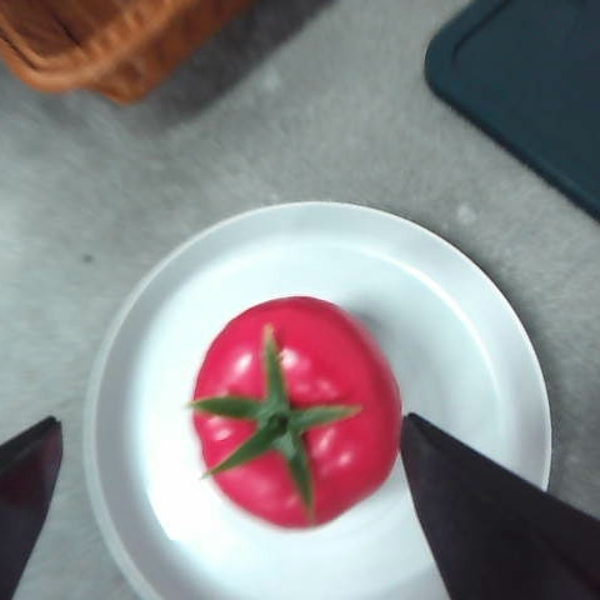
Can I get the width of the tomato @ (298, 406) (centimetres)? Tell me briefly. Maybe 7.0 cm.
